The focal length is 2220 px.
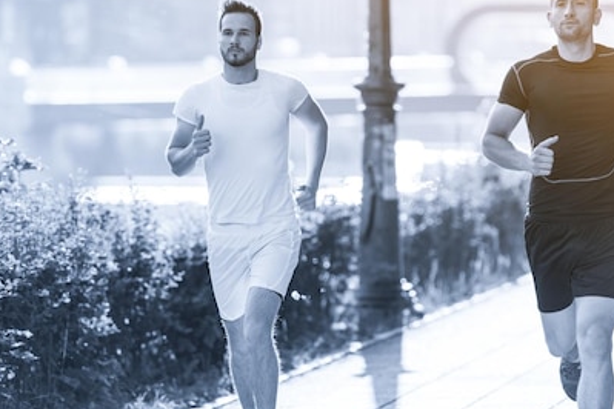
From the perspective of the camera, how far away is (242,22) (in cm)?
784

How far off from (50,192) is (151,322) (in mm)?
785

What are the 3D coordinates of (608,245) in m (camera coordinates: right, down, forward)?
(1.01, 0.14, 7.47)

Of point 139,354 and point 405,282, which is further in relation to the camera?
point 405,282

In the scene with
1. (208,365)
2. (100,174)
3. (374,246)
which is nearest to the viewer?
(208,365)

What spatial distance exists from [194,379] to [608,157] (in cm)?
397

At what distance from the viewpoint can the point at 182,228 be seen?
460 inches

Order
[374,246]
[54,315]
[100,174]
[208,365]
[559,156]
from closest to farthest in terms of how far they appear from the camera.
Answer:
[559,156]
[54,315]
[208,365]
[374,246]
[100,174]

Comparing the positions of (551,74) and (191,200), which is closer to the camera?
(551,74)

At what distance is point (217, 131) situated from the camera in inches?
309

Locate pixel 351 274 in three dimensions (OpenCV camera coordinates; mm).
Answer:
(277, 434, 13802)

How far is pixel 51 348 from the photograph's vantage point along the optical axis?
9.51 metres

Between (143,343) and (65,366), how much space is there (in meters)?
1.00

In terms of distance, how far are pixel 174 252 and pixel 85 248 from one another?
1.18 m

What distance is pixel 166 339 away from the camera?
35.7ft

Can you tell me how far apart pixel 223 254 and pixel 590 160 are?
1.41 meters

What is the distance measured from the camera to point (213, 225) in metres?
8.03

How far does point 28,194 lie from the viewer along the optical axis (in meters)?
10.4

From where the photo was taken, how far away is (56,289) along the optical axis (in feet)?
31.1

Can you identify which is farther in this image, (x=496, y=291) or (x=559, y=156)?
(x=496, y=291)

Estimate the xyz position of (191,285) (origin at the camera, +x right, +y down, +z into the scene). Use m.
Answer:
(-0.58, 0.41, 11.17)

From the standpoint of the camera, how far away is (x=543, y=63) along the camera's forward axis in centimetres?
743

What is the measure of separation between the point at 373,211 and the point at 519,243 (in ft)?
16.2
